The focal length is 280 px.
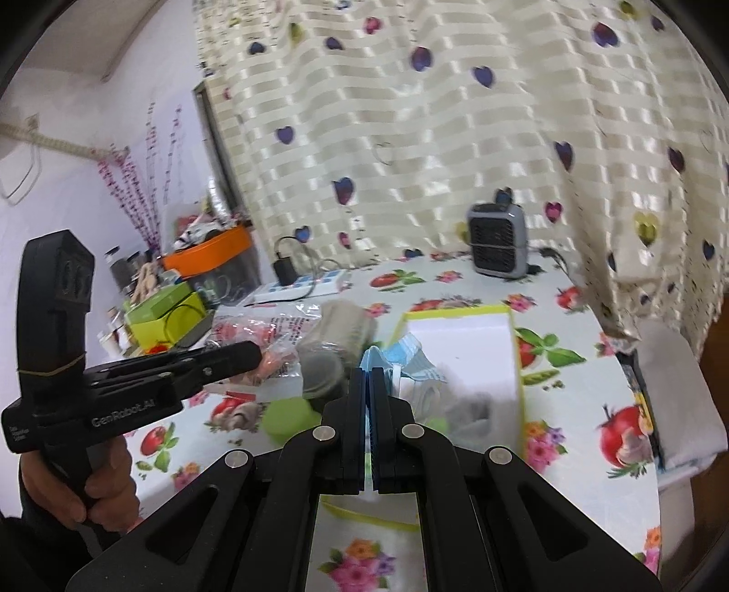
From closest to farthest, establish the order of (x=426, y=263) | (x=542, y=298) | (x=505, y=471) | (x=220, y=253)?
1. (x=505, y=471)
2. (x=542, y=298)
3. (x=426, y=263)
4. (x=220, y=253)

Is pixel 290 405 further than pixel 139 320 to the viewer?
No

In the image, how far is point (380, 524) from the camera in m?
0.171

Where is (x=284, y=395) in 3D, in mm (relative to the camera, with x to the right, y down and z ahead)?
(-53, 61, 178)

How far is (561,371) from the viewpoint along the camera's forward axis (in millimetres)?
249

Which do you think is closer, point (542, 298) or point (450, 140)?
point (542, 298)

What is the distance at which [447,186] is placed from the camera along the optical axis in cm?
55.3

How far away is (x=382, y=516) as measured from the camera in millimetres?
184

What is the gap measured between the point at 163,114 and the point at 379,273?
1.003 metres

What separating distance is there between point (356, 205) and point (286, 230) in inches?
8.60

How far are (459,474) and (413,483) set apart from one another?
0.014 meters

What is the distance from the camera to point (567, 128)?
33.8cm

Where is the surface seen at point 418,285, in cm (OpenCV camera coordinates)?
(11.1, -4.0, 54.8)

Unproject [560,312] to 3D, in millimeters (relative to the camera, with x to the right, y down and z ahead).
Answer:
(287, 10, 334)

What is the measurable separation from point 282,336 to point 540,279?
0.450 m

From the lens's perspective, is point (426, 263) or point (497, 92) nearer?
point (497, 92)

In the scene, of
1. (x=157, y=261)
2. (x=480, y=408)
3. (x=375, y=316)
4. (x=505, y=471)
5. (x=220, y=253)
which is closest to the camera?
(x=505, y=471)

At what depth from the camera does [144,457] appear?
0.291 meters

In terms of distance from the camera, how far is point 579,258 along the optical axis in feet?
1.635

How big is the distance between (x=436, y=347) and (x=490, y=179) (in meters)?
0.398

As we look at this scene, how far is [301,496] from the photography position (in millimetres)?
53

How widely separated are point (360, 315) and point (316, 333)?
79 mm

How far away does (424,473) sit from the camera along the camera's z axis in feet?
0.201
